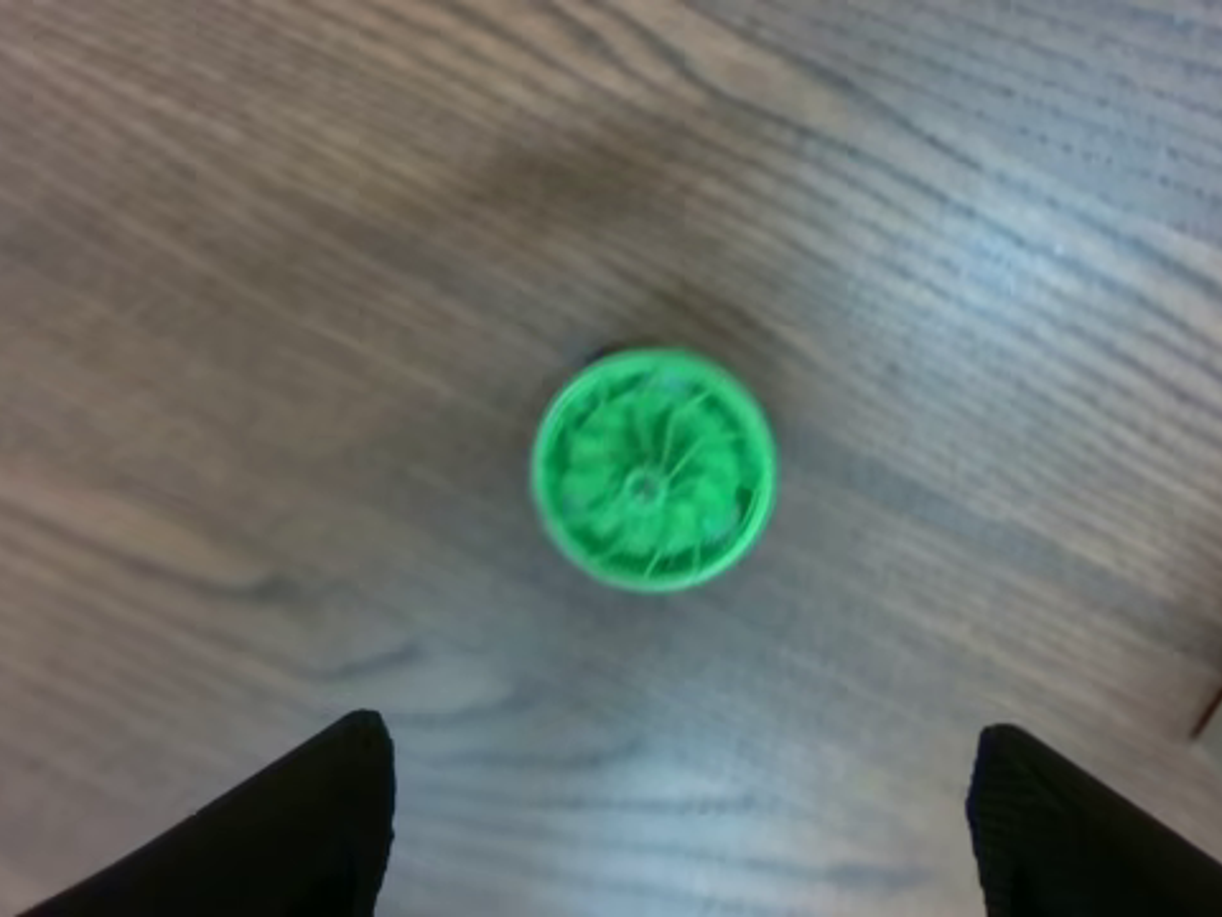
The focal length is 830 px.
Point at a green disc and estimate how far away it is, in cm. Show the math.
Location: (653, 454)
Edge pixels: (533, 471), (775, 471)
Span in the image = 775 - 533 = 242 px
True span ≈ 5.0 cm
Depth = focal length × true span / span in the image = 830 × 5.0 / 242 = 17.1 cm
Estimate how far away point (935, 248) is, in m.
0.18
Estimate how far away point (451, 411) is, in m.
0.20
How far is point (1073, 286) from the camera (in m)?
0.18
